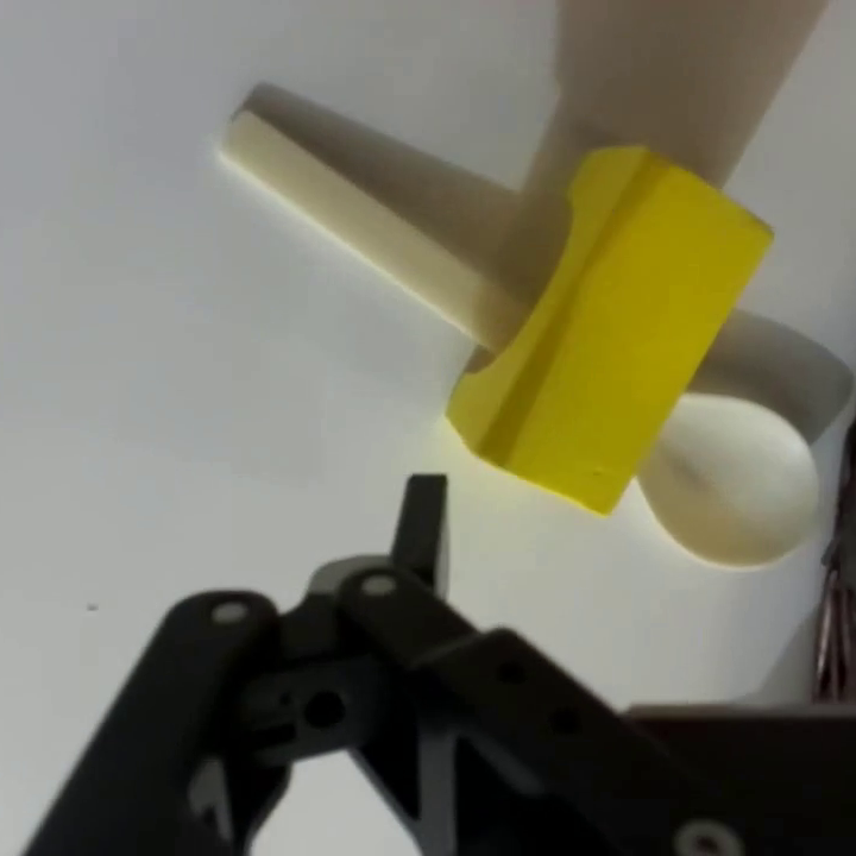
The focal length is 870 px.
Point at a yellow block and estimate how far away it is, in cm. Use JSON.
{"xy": [560, 408], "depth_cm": 16.4}
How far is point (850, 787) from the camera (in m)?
0.086
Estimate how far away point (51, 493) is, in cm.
16.9
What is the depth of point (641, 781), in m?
0.076
